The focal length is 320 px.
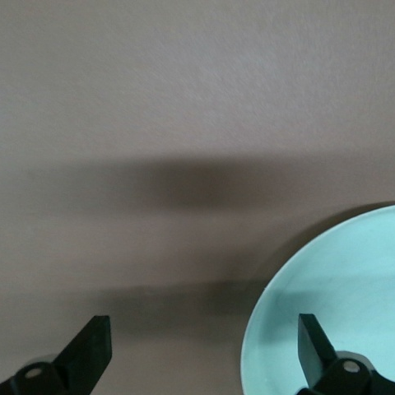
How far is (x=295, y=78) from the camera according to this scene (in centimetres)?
15.6

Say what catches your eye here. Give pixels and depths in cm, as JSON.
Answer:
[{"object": "green plate", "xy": [386, 297], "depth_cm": 17.1}]

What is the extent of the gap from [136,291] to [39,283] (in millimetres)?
58

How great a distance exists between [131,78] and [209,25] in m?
0.047

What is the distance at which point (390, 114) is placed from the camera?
15.5 cm

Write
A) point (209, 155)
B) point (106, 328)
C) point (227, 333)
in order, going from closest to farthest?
1. point (106, 328)
2. point (209, 155)
3. point (227, 333)

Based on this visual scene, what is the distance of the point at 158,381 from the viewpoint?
0.668 feet

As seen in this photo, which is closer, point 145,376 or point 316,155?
point 316,155

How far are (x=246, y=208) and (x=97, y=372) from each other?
0.104 metres

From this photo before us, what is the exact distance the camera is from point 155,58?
16.1 centimetres

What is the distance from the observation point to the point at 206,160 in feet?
0.558

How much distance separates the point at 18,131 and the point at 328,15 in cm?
16.8

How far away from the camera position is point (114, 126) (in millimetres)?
171

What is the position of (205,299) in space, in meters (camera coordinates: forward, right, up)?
(0.188, 0.005, -0.060)

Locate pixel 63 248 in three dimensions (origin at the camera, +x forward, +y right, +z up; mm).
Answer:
(189, -76, -29)

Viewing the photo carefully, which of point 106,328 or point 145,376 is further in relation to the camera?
point 145,376

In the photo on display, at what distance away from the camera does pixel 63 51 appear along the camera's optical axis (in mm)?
165

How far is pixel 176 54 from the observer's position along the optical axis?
0.160 m
